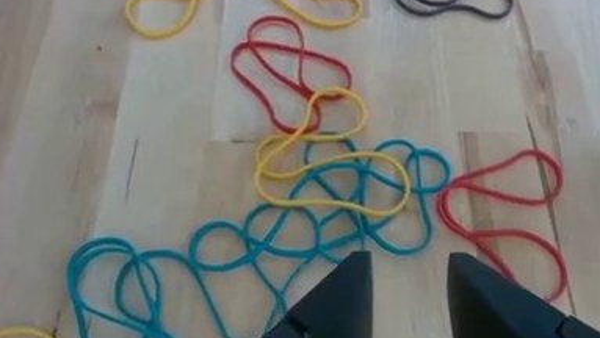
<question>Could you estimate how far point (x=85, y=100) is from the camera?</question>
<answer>The camera is 27.3 cm from point (x=85, y=100).</answer>
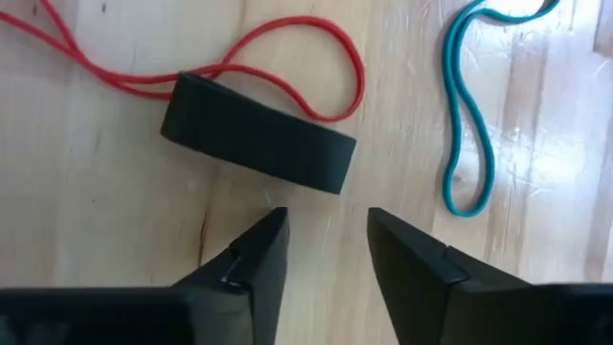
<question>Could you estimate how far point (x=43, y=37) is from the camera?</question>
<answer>The camera is 8.2 cm from point (x=43, y=37).</answer>
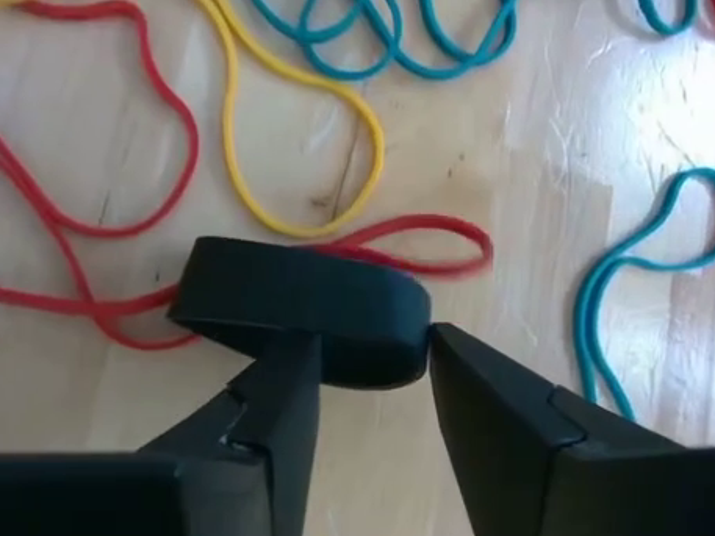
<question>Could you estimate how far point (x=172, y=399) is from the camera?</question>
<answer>The camera is 11.5 cm from point (x=172, y=399).</answer>
